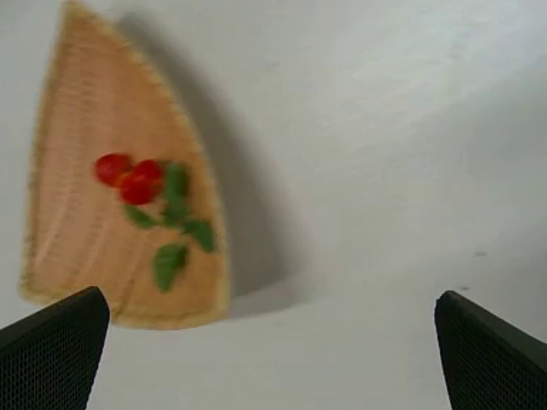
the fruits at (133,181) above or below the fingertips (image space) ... above
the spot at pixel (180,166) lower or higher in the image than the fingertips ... higher
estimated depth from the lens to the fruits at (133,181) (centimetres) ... 37
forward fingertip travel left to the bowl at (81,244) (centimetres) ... 19
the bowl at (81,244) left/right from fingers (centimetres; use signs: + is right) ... -16
